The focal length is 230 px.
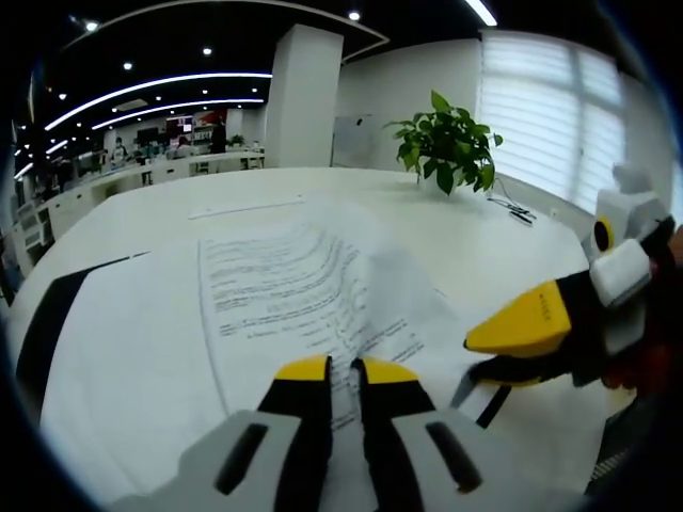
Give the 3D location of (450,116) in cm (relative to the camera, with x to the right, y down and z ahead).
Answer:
(34.1, -44.3, 55.9)

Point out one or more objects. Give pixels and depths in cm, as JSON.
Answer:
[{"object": "page", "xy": [280, 280], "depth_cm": 18.4}, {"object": "square white column", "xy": [301, 96], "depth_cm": 216.9}]

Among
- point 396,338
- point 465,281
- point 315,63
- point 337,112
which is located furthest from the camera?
point 337,112

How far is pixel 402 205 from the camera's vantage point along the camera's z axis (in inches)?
19.98

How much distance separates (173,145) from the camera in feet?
9.98

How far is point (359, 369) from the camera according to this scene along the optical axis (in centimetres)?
10.4

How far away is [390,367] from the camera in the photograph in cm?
9.3

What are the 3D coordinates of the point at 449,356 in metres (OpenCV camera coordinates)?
(0.066, 0.064, 0.120)

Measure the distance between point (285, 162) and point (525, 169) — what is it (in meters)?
2.65

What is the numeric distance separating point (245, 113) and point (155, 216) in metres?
7.13

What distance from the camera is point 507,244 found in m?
0.37

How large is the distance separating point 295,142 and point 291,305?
2733mm

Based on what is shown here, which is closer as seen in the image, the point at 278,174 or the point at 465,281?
the point at 465,281

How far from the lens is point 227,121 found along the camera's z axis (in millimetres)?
5184

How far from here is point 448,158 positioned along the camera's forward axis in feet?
1.95

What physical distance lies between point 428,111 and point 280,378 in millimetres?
2939

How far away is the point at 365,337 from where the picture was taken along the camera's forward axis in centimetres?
12.6

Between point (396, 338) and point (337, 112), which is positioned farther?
point (337, 112)
